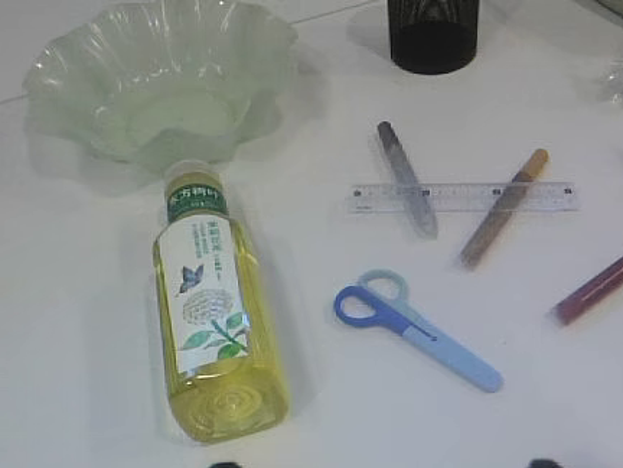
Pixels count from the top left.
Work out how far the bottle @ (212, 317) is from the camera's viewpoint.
It's about 0.387 meters away.
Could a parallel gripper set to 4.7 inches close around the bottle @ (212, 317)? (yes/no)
Yes
